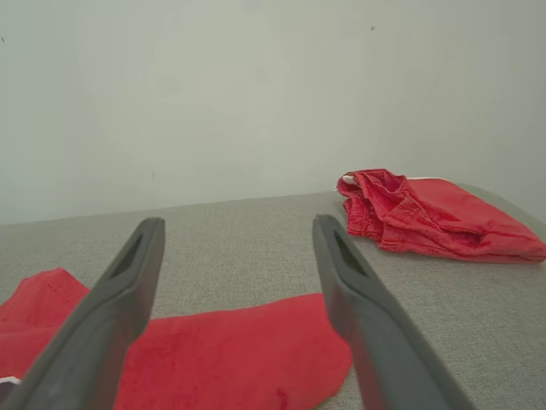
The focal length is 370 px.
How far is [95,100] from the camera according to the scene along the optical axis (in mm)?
592

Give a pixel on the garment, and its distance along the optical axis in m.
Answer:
[189, 379], 0.220 m

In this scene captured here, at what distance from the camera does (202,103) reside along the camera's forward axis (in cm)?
60.9

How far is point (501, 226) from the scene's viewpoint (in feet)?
1.104

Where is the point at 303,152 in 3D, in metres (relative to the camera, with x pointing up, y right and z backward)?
(0.092, 0.054, -0.652)

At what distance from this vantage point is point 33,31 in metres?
0.548

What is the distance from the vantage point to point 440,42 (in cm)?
60.6

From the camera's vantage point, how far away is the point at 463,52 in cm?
61.4

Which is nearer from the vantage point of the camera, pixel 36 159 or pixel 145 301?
pixel 145 301

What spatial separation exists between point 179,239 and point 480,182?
1.881ft

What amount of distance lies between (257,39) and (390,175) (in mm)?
342

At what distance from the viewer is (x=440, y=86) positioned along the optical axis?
631 millimetres

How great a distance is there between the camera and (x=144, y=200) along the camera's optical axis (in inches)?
25.97

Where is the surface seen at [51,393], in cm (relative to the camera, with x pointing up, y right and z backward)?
(-3.1, -3.7, -5.7)

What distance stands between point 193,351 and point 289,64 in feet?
1.610

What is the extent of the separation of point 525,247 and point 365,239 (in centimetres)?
13.5

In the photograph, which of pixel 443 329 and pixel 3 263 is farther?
pixel 3 263

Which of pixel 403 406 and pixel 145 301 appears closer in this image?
pixel 403 406
